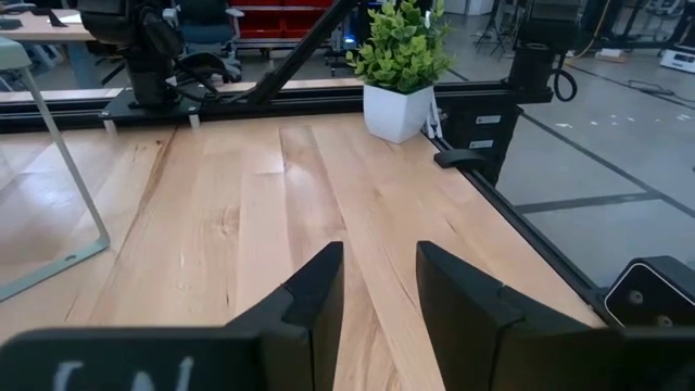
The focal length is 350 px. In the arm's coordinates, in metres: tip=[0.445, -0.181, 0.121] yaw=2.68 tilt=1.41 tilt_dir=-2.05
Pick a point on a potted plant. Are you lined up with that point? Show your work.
Potted plant: pixel (400, 61)
Spot straight below the gripper: below the picture
Offset right in the picture: about 0.045 m
Offset up in the picture: about 0.327 m
Picture right, in the arm's axes = (cos(yaw), sin(yaw)) = (cos(2.68), sin(2.68)) = (-0.895, 0.445)
Picture up, in the arm's axes = (-sin(yaw), cos(yaw)) = (-0.445, -0.895)
Move = offset right * picture right + offset up * picture up = 0.045 * (-0.895, 0.445) + 0.327 * (-0.445, -0.895) = (-0.186, -0.273) m
New position = tip + move = (0.445, -0.181) + (-0.186, -0.273) = (0.259, -0.454) m
Distance to move = sqrt((-0.186)^2 + (-0.273)^2) = 0.330 m
Lined up (within 0.02 m)? 0.330 >= 0.02, so no
